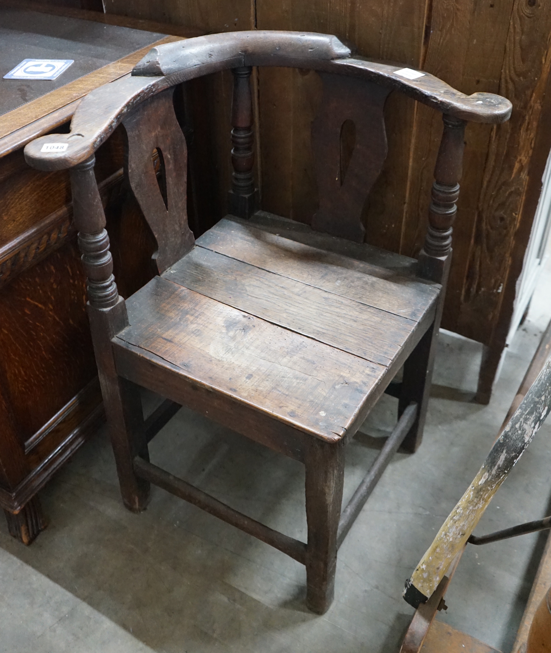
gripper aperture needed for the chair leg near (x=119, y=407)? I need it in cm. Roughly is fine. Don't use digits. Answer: Six centimetres
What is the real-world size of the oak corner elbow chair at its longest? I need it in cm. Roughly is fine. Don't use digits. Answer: Eighty-seven centimetres
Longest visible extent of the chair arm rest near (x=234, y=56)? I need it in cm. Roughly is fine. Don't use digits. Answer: Seventy centimetres
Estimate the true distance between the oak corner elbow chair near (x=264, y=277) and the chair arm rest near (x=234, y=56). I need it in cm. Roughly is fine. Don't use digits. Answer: Thirty-four centimetres
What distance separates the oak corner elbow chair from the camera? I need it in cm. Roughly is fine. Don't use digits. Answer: One hundred fifty-nine centimetres
